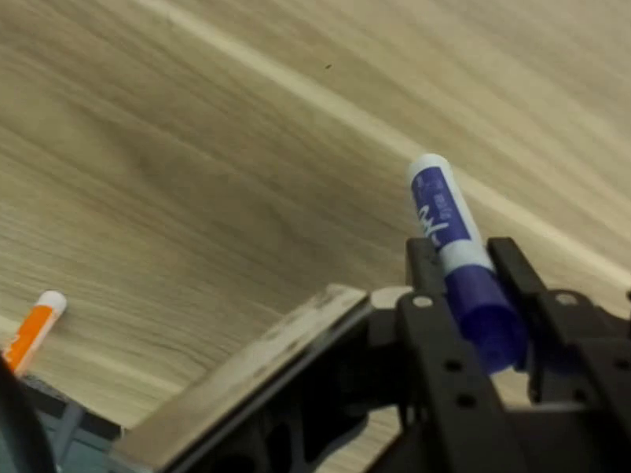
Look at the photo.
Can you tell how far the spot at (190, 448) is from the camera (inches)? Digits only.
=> 3.5
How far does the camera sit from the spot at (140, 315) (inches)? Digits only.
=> 16.7
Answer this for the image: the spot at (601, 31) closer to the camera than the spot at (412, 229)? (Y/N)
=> Y.
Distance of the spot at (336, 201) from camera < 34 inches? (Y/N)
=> Y.
